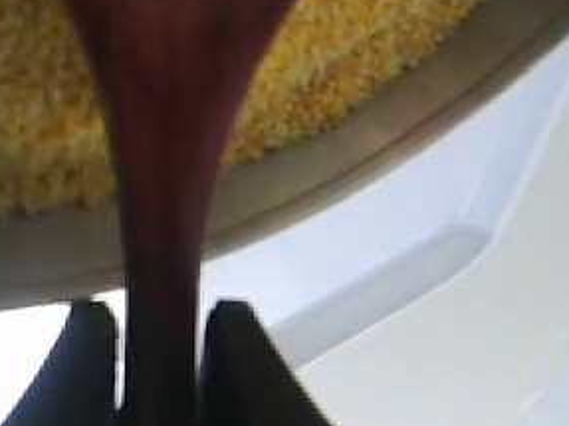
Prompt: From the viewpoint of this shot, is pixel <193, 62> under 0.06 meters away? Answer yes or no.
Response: No

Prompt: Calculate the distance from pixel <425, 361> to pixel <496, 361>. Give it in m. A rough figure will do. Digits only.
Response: 0.12

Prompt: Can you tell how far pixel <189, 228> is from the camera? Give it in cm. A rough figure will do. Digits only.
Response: 10

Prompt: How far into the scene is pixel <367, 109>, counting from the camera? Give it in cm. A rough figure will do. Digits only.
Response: 15

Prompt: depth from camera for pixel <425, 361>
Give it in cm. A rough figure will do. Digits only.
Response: 57

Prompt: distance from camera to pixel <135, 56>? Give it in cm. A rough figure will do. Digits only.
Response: 9

